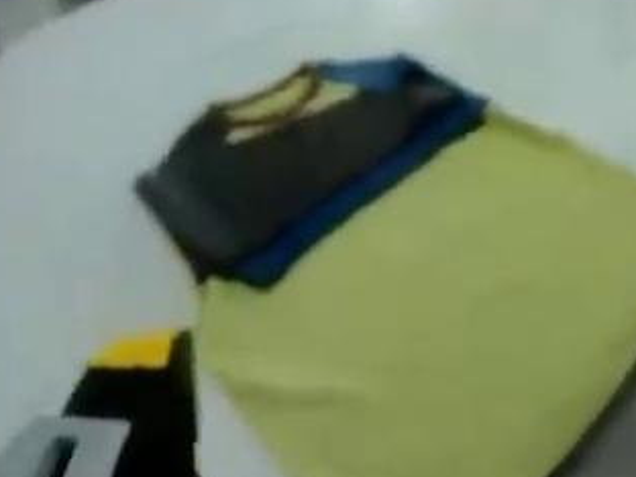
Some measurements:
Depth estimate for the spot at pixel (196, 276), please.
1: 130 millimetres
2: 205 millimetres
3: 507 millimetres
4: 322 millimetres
4
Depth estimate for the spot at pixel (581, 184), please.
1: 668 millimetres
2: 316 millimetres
2
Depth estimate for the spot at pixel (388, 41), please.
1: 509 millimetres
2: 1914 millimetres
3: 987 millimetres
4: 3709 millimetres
1
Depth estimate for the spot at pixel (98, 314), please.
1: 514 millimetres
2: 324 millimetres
2
